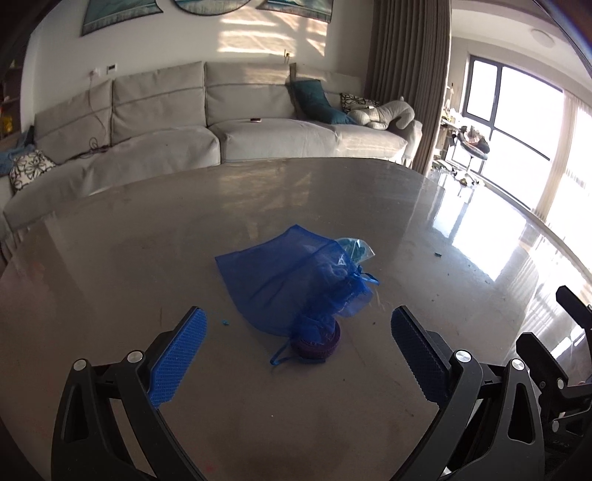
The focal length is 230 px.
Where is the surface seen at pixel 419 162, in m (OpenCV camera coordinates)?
(1.181, -0.814, 1.852)

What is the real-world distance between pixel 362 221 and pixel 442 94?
203.0 centimetres

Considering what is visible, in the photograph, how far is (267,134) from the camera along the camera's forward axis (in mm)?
1127

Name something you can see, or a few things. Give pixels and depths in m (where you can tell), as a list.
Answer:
- blue mesh bag (281,281)
- bench (111,259): 0.252 m

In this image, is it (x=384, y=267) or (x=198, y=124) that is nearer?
(x=384, y=267)

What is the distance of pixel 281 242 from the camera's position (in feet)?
0.994

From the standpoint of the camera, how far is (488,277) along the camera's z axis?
292mm

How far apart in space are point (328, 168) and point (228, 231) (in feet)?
1.261

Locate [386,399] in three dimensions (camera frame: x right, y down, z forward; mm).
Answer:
(78, 132, 155)

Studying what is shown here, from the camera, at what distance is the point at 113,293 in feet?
0.685

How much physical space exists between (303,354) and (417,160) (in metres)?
2.242

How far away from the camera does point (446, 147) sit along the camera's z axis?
2762 millimetres

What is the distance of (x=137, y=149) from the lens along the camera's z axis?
85.4cm

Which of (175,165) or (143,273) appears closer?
(143,273)

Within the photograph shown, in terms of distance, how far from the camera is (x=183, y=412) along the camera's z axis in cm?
13.0

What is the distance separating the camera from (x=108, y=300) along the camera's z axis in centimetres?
19.9

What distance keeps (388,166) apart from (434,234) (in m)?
0.430

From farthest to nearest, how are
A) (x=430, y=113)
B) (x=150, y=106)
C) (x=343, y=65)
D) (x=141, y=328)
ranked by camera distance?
(x=343, y=65) > (x=430, y=113) > (x=150, y=106) > (x=141, y=328)
